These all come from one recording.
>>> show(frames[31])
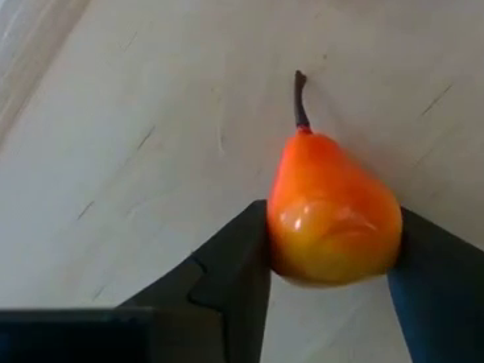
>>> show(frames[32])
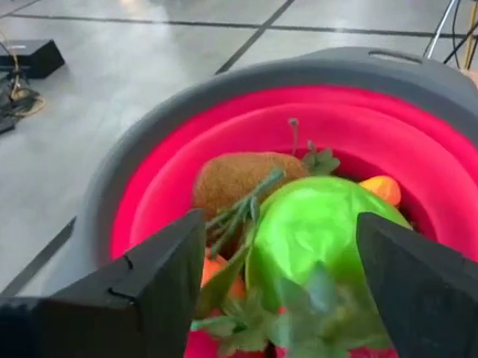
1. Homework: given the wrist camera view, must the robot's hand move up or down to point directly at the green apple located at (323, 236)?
Down.
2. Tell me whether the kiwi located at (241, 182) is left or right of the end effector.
Left.
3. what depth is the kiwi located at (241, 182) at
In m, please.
0.192 m.
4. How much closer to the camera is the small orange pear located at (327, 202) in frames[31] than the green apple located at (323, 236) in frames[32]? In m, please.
0.048 m.
